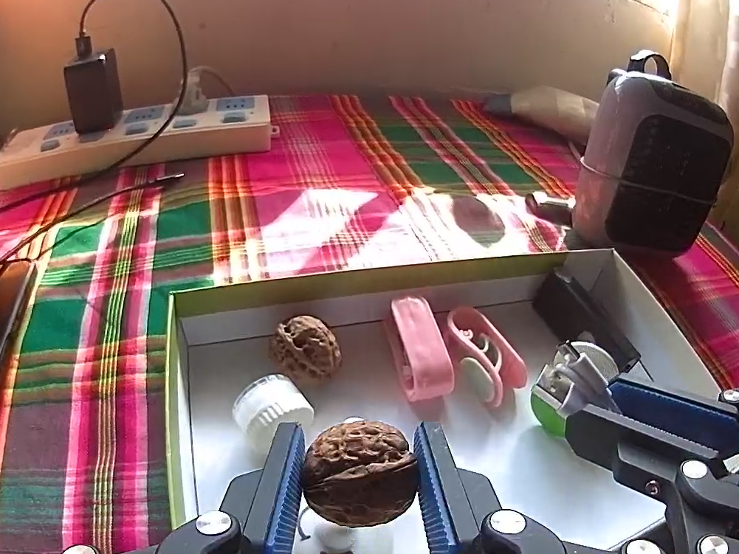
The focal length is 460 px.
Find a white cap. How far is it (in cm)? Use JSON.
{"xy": [272, 402], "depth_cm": 15.8}
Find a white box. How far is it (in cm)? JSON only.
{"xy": [665, 328], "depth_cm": 20.2}
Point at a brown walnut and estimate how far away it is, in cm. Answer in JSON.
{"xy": [360, 473], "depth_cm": 10.4}
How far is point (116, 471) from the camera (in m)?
0.16
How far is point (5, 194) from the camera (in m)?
0.29
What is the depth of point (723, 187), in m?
0.37
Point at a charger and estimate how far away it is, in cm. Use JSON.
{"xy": [92, 91], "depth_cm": 28.6}
